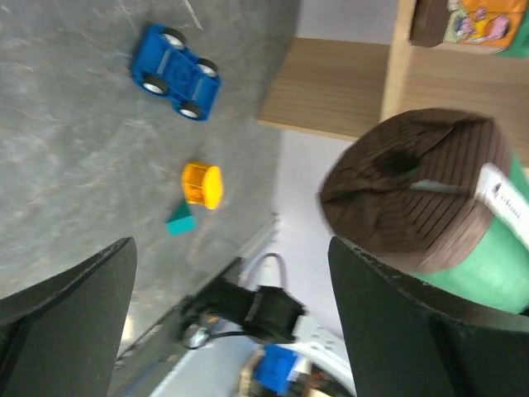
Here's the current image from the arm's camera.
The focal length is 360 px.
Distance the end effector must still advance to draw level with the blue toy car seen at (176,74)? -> approximately 9.1 inches
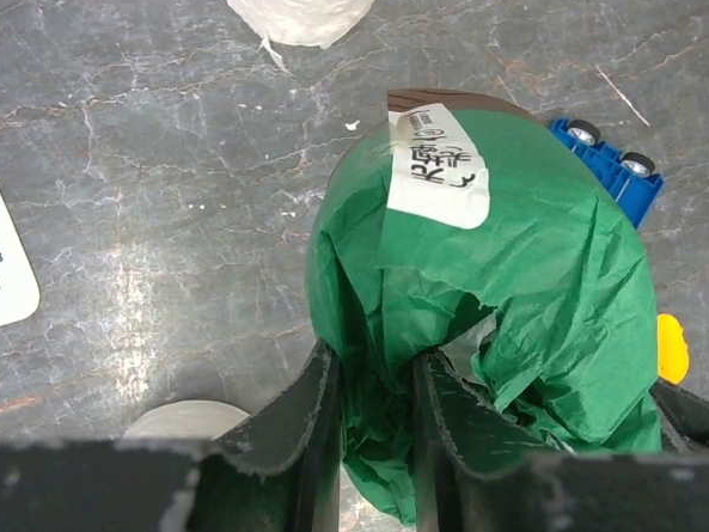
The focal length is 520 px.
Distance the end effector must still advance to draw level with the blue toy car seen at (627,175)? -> approximately 9.2 inches
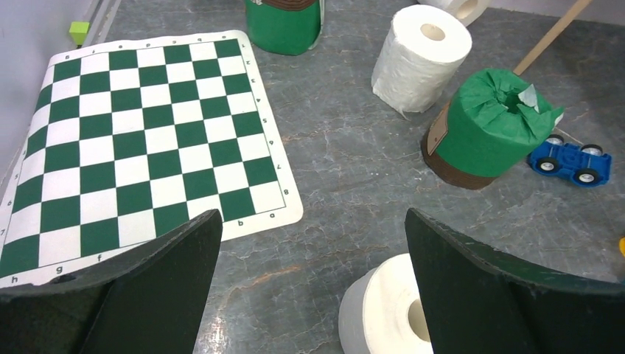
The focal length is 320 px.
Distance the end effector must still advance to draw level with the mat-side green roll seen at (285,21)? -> approximately 14.7 inches
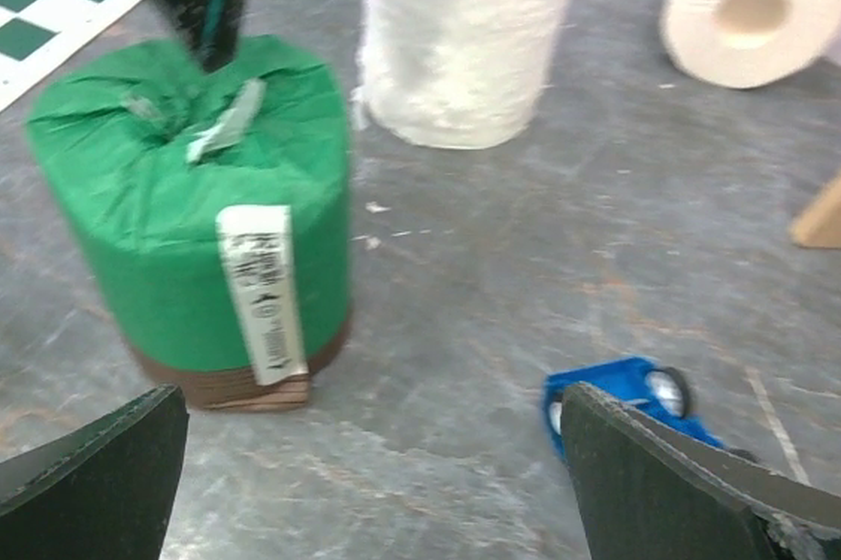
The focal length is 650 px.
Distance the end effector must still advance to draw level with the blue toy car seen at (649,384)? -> approximately 3.1 inches
